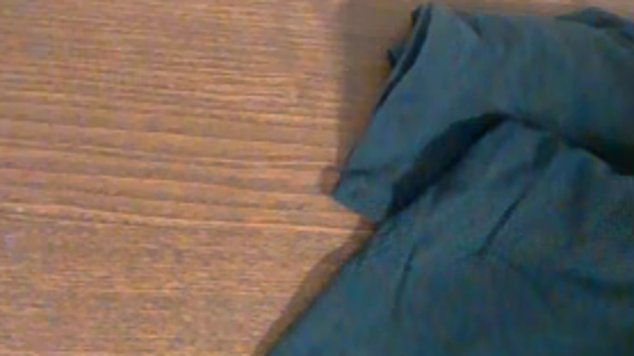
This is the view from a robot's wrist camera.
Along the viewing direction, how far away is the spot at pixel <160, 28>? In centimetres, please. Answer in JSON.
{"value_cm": 29.3}
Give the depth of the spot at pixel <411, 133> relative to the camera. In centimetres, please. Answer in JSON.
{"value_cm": 28.9}
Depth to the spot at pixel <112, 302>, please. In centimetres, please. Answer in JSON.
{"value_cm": 26.4}
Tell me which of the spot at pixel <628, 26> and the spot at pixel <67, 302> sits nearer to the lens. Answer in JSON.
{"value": "spot at pixel <67, 302>"}
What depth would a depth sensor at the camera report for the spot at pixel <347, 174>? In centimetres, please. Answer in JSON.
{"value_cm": 28.4}
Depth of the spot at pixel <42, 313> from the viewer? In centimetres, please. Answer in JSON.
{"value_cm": 25.9}
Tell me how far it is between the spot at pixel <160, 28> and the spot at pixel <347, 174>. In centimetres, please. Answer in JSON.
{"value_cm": 9.4}
